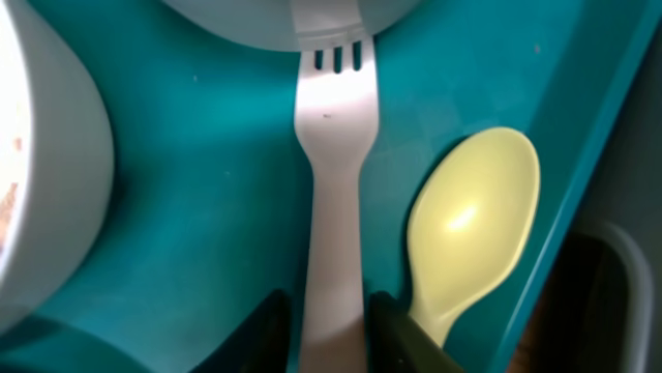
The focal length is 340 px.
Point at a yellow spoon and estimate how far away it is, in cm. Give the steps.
Location: (474, 206)
Edge pixels: (416, 201), (516, 261)
Size in pixels = sqrt((516 - 416)^2 + (261 - 201)^2) = 117 px
Actual size: about 3.4 cm
Distance = focal length * actual size / size in pixels = 340 * 3.4 / 117 = 9.9 cm
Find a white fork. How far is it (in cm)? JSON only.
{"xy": [336, 112], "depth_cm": 10.1}
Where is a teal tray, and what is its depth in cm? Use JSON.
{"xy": [520, 63], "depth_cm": 11.4}
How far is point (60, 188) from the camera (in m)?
0.07
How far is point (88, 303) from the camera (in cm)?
10.2
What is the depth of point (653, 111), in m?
0.10
